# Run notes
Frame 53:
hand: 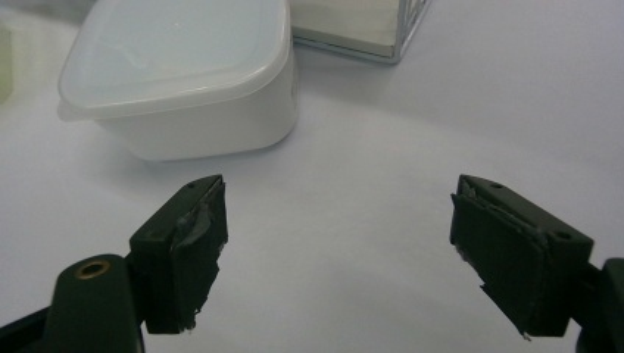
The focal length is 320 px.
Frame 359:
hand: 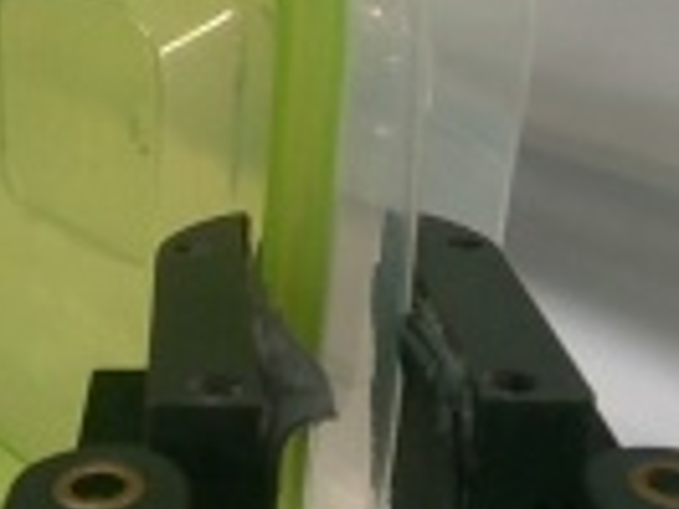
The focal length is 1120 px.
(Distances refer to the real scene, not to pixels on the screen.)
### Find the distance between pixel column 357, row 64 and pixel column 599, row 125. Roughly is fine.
26cm

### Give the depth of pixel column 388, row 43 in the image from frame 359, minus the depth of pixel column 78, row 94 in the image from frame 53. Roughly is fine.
-8cm

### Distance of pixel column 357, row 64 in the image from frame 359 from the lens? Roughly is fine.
8cm

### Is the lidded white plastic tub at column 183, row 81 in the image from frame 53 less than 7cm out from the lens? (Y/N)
N

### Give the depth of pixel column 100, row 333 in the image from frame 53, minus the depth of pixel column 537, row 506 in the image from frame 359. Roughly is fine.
-2cm

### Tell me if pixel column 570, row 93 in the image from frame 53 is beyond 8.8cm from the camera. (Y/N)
Y

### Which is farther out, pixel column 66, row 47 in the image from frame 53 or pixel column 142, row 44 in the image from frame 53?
pixel column 66, row 47 in the image from frame 53

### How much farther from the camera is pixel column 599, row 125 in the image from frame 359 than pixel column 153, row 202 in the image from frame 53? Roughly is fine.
12cm

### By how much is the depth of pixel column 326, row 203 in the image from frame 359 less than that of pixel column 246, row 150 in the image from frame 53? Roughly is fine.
13cm

